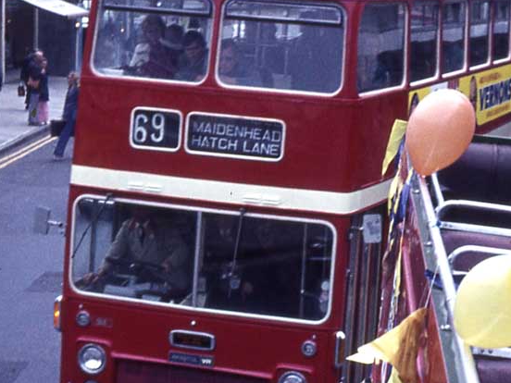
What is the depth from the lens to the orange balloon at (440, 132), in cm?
542.2
